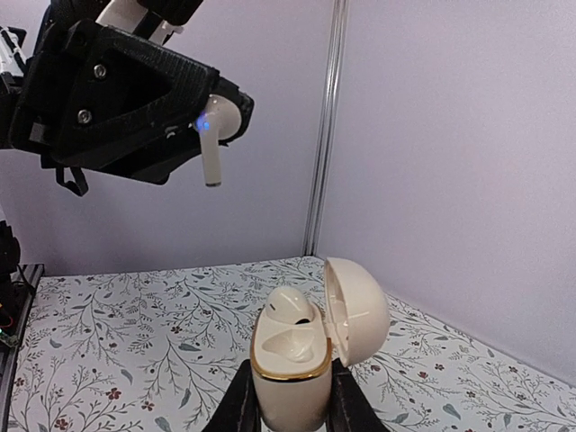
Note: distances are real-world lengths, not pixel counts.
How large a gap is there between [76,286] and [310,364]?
1.960 feet

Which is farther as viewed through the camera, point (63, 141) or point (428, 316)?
point (428, 316)

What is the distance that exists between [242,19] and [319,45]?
9.91 inches

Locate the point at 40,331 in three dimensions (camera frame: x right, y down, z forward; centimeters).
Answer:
(-37.2, 17.6, 33.1)

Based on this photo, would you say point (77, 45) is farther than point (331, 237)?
No

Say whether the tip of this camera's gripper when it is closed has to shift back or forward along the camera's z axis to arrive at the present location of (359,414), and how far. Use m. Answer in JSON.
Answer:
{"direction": "back", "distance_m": 0.032}

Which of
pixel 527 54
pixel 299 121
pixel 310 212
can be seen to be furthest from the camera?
pixel 310 212

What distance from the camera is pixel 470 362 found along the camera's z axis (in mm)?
405

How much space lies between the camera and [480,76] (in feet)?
1.61

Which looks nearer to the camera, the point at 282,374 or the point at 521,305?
the point at 282,374

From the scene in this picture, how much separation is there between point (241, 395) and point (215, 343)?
387 mm

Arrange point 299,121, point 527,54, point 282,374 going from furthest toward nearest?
point 299,121 > point 527,54 > point 282,374

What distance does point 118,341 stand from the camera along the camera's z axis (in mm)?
370

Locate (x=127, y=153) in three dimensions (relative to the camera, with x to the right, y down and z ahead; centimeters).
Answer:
(-6.2, -2.3, 10.5)

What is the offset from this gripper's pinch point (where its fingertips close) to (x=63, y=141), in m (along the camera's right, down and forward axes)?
(-0.096, -0.083, 0.009)

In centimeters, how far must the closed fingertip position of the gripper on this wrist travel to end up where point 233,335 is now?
38.9

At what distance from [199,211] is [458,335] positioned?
63.3 centimetres

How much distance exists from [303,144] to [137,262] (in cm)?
54.1

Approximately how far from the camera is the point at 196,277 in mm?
632

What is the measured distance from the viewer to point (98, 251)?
0.60 metres

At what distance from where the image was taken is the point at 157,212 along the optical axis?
0.66m

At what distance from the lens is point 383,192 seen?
0.71 m

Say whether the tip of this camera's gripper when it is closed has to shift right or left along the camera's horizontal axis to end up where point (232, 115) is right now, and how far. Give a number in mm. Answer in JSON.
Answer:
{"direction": "left", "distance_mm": 20}

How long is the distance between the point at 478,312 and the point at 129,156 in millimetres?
623

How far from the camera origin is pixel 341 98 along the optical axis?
825mm

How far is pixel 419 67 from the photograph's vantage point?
1.991 ft

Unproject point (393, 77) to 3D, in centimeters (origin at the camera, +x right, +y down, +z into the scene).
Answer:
(25.7, -33.4, 67.1)
